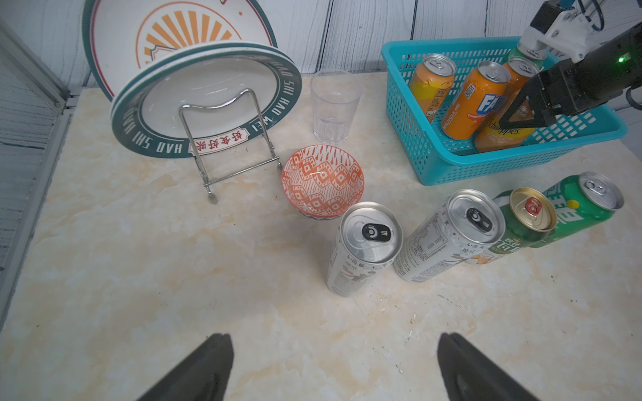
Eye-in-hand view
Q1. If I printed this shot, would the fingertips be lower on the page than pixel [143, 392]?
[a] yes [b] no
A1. [b] no

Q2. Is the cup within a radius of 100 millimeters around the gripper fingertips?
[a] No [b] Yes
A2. [a] No

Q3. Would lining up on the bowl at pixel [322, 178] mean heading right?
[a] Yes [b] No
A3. [b] No

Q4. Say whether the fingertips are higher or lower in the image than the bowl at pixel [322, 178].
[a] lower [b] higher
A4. [a] lower

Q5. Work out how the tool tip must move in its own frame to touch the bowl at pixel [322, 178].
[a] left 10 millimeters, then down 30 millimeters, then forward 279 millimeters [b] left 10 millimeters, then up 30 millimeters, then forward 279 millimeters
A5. [a] left 10 millimeters, then down 30 millimeters, then forward 279 millimeters

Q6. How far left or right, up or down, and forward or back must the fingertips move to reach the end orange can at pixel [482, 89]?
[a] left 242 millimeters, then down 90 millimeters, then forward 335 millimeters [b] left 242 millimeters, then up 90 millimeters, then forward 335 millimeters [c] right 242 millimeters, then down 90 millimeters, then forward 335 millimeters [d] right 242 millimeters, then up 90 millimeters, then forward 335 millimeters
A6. [d] right 242 millimeters, then up 90 millimeters, then forward 335 millimeters

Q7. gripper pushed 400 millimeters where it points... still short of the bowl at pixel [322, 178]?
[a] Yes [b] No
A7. [b] No

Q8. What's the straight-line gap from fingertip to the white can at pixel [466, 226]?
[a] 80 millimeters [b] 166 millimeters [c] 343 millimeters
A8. [b] 166 millimeters

